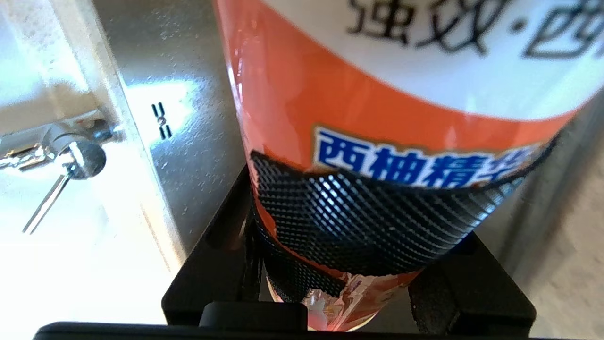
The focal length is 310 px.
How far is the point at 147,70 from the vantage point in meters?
0.359

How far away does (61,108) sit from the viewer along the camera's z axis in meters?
0.383

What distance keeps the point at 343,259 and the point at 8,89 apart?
1.528 feet

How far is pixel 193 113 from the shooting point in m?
0.422

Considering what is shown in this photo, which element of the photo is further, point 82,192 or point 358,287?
point 82,192

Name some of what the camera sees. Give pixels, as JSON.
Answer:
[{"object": "orange-and-white bottle", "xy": [377, 118]}]

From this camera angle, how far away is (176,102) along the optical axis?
39.8 cm

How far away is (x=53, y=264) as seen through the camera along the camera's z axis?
461 mm

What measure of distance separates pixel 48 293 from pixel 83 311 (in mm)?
76

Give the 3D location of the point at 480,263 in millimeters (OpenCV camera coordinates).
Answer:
(48, 24, 82)

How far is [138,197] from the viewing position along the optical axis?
51.2cm

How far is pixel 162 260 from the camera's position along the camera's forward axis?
23.83 inches

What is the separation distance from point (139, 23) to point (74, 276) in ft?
1.363

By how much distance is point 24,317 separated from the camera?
45.9cm

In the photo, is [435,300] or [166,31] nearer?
[435,300]

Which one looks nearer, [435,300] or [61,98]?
[435,300]

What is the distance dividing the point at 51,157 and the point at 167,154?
0.419 ft

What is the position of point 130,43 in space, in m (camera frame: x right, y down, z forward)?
(-0.193, -0.145, 0.338)
